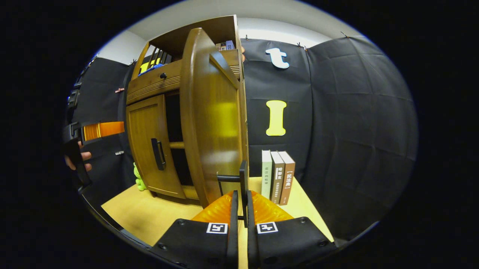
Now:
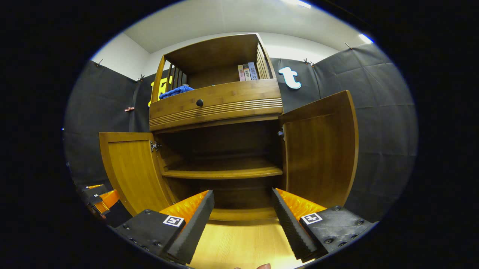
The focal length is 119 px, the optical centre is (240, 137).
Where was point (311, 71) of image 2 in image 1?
[303, 54]
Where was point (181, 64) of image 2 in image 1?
[166, 47]
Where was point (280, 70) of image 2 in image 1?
[267, 50]
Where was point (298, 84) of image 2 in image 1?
[286, 64]
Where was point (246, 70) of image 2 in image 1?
[223, 47]
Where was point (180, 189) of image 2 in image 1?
hidden
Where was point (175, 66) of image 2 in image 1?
[160, 49]
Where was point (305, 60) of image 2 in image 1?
[298, 44]
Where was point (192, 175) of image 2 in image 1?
hidden
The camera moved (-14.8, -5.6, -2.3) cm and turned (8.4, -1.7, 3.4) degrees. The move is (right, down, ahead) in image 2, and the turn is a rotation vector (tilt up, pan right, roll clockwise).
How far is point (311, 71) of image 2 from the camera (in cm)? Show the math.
Match in image 1: (303, 54)
Lens distortion: too large to triangulate
Depth by eye ~ 89.8 cm
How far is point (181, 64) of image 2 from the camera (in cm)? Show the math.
Match in image 1: (166, 47)
Lens distortion: too large to triangulate
Depth by eye ~ 60.4 cm
